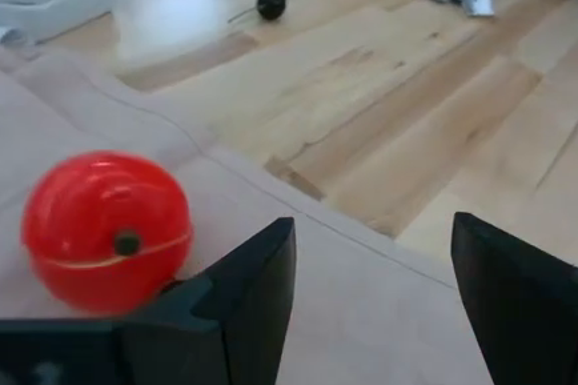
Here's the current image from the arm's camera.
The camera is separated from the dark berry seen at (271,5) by 35.9 centimetres.
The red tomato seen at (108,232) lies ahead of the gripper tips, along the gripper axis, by 3.0 centimetres.
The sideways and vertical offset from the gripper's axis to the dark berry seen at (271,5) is 6.2 centimetres left and 5.3 centimetres up.
